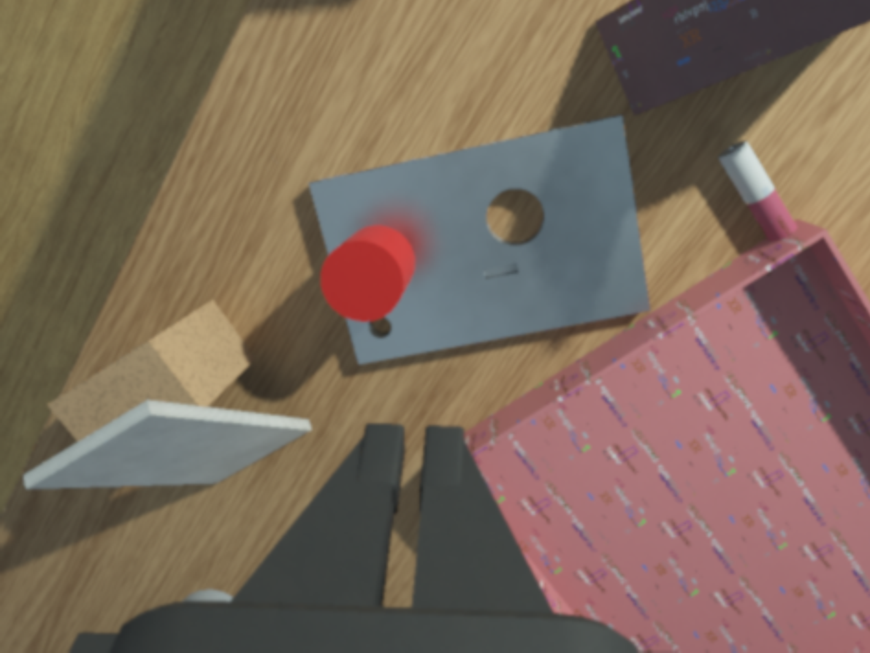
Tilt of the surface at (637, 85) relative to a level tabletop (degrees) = 48
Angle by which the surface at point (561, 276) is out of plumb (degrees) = 90
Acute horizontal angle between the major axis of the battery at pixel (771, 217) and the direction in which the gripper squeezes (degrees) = 52
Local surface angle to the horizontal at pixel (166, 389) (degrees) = 0
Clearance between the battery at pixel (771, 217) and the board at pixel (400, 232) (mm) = 55
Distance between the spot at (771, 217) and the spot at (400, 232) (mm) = 233
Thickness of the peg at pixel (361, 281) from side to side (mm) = 49
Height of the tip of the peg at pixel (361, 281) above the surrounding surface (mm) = 53
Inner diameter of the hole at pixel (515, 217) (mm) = 37
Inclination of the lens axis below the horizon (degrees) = 71
